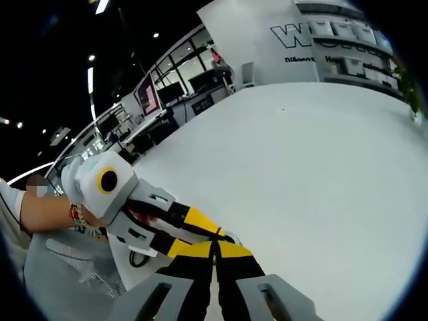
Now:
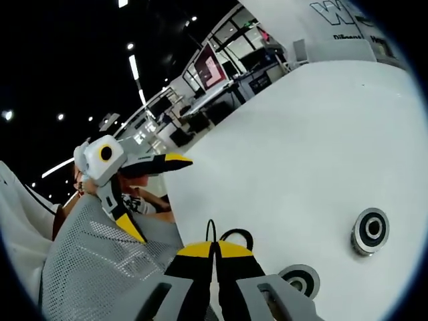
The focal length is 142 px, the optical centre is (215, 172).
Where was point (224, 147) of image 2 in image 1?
[145, 177]
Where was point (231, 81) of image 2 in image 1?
[164, 110]
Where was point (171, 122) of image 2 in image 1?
[117, 142]
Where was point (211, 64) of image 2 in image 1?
[150, 93]
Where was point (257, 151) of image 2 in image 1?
[164, 183]
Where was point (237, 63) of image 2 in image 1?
[186, 84]
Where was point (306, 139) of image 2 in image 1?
[200, 172]
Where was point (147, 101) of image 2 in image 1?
[97, 117]
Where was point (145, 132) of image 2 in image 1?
[93, 149]
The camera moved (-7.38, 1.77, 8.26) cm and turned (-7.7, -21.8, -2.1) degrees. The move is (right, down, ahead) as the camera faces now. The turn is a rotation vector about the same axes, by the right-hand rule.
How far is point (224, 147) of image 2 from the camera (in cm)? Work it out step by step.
In image 1: (145, 177)
Lens distortion: too large to triangulate
Depth by eye ≈ 35.6 cm
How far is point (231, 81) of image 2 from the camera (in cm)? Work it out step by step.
In image 1: (164, 110)
Lens distortion: too large to triangulate
Depth by eye ≈ 55.0 cm
